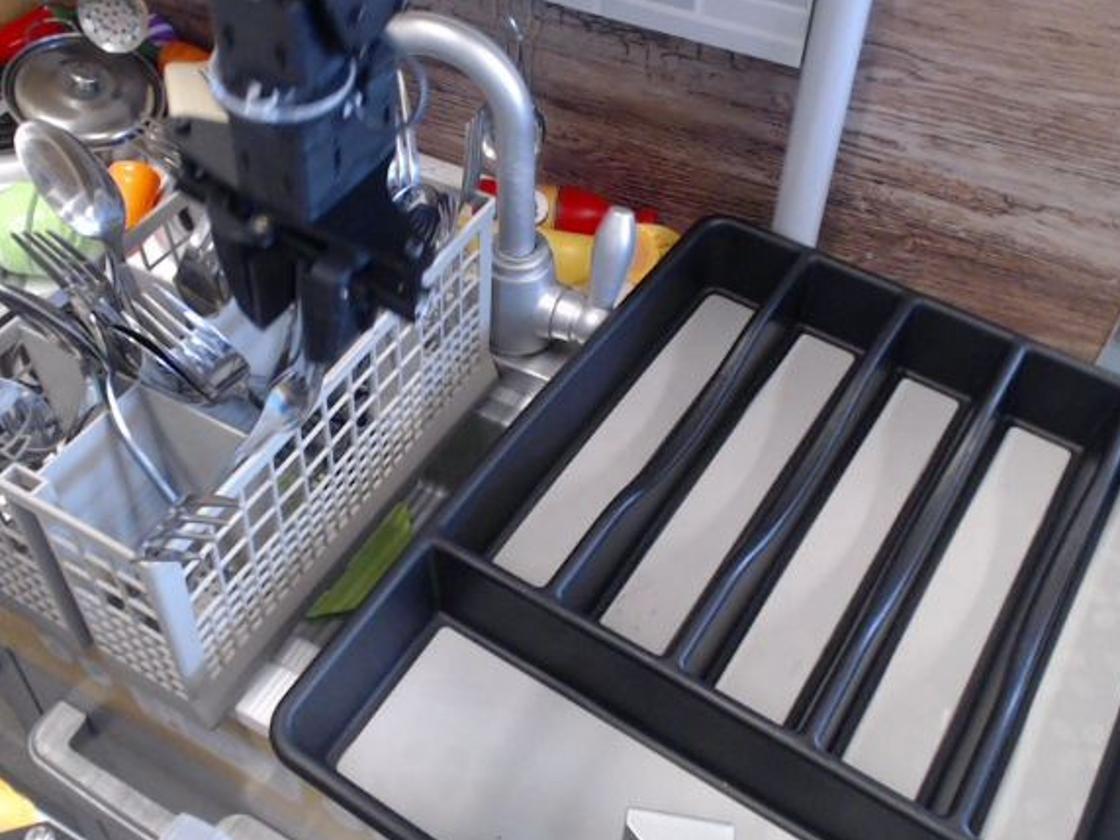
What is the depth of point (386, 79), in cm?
35.5
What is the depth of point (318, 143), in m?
0.341
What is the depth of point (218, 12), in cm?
31.3
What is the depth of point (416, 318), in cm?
36.9
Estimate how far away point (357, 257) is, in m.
0.367
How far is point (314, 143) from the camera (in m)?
0.339
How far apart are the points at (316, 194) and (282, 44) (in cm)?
5.4
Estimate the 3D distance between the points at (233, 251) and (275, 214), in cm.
3.3
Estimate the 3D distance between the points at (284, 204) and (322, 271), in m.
0.023
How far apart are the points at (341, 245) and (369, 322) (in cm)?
4.9
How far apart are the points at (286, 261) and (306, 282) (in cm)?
4.3
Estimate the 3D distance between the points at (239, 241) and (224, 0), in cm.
9.1
